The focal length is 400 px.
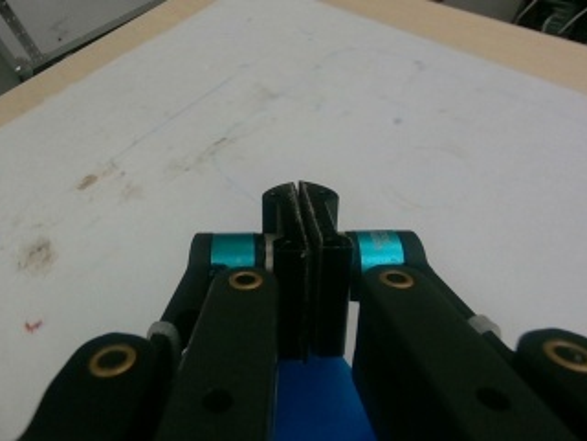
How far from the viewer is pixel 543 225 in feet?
0.741

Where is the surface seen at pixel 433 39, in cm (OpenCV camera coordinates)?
(11.4, -14.9, 33.8)

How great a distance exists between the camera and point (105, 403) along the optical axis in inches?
1.89

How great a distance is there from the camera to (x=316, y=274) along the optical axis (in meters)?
0.090

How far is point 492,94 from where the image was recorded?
0.953 feet

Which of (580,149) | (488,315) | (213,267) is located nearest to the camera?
(213,267)

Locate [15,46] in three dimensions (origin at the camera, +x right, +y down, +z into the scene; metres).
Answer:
(-0.878, -0.549, 1.173)

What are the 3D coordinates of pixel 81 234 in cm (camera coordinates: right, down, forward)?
(-14.6, 0.9, 26.1)

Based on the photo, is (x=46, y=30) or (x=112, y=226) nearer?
(x=112, y=226)

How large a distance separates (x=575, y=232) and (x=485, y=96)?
11.6 centimetres

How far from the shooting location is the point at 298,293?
0.296 ft

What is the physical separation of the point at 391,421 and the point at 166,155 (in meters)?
0.270

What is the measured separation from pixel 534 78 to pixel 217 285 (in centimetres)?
31.0

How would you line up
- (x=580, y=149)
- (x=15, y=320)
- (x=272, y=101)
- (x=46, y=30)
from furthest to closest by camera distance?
1. (x=46, y=30)
2. (x=272, y=101)
3. (x=580, y=149)
4. (x=15, y=320)

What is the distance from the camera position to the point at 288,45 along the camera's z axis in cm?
36.4

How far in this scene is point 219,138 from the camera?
300mm

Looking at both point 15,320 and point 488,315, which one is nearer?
point 488,315

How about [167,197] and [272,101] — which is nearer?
[167,197]

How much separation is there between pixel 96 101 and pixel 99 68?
2.30 inches

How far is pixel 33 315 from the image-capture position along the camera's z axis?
0.750 feet

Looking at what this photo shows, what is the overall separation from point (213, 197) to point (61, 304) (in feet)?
0.379

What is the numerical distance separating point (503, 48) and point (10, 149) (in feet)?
1.369

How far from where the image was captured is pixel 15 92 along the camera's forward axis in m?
0.387
